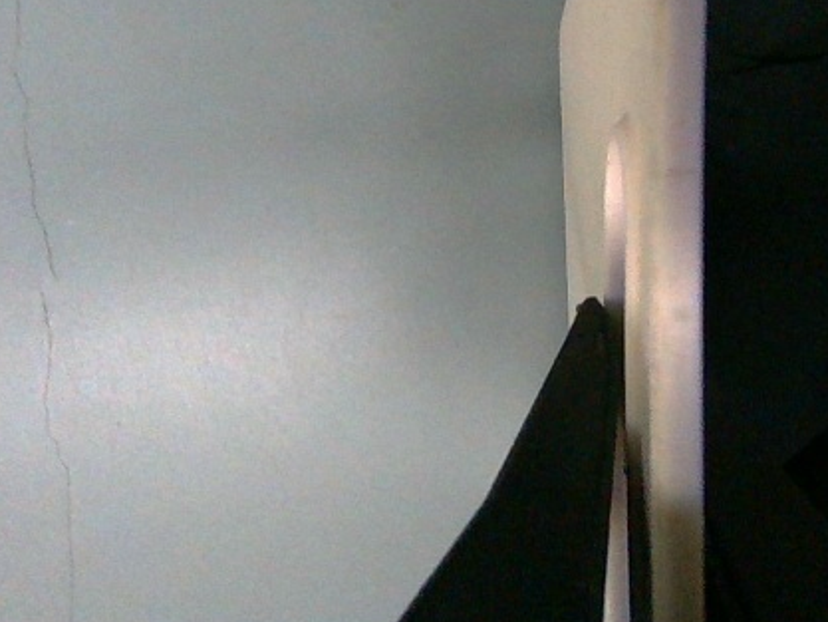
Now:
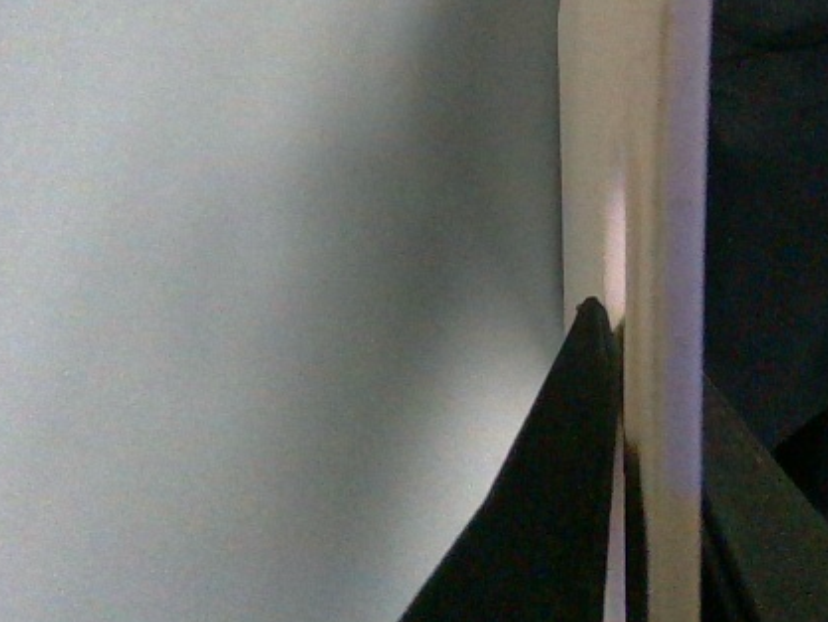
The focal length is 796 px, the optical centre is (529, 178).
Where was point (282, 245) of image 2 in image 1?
[224, 195]
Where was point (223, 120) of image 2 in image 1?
[150, 52]
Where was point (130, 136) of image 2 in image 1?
[42, 72]
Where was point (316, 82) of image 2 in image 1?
[258, 7]
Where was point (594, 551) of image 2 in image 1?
on the gripper
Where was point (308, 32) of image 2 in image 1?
out of view
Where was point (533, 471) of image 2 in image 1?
on the gripper
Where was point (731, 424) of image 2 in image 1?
on the gripper
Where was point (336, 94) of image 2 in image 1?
[281, 21]
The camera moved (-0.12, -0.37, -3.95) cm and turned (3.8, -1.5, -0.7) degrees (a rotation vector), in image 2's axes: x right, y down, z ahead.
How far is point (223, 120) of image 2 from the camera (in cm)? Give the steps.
In image 1: (150, 52)
Lens distortion: small
With the camera's turn undone = (150, 52) rotated by (-3.8, 1.5, 0.7) degrees = (179, 102)
Disparity in x = 179 - 223 = -44 px
Pixels from centre = 179 - 529 = -350 px
Depth = (focal length * move right - pixels from centre * move ahead) / disparity = (796 * (-0.12) - (-350) * (-3.95)) / (-44) = (-95.52 - 1382.5) / (-44) = -1478.02 / (-44) = 33.6 cm
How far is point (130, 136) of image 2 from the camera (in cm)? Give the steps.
In image 1: (42, 72)
Lens distortion: small
With the camera's turn undone = (42, 72) rotated by (-3.8, 1.5, 0.7) degrees = (74, 121)
Disparity in x = 74 - 130 = -56 px
Pixels from centre = 74 - 529 = -455 px
Depth = (focal length * move right - pixels from centre * move ahead) / disparity = (796 * (-0.12) - (-455) * (-3.95)) / (-56) = (-95.52 - 1797.25) / (-56) = -1892.77 / (-56) = 33.8 cm
